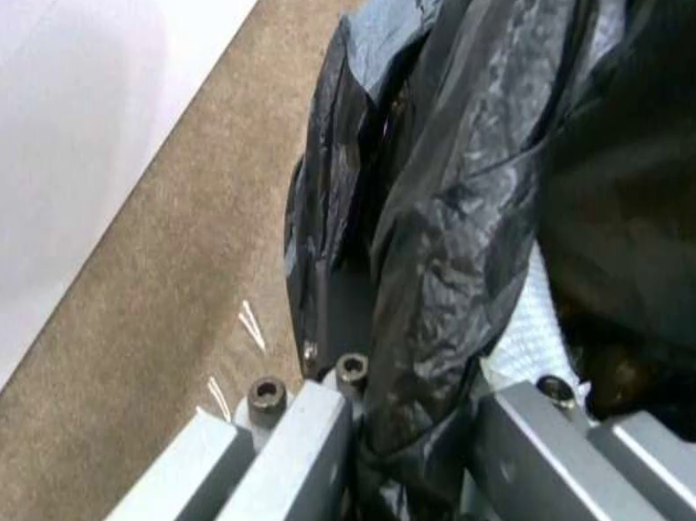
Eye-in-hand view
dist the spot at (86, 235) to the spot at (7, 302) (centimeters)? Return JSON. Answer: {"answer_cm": 10}
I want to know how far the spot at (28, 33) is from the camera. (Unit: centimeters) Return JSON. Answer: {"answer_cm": 30}
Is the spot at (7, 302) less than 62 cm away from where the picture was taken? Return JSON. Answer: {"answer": true}
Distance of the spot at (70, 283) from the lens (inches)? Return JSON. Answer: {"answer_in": 17}
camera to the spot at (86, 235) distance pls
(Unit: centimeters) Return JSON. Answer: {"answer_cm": 44}
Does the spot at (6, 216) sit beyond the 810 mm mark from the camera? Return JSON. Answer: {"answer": false}
